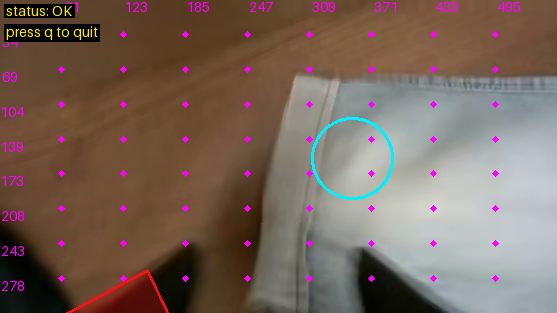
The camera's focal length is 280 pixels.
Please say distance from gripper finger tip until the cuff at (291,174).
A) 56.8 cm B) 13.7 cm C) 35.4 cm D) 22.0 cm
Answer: B) 13.7 cm
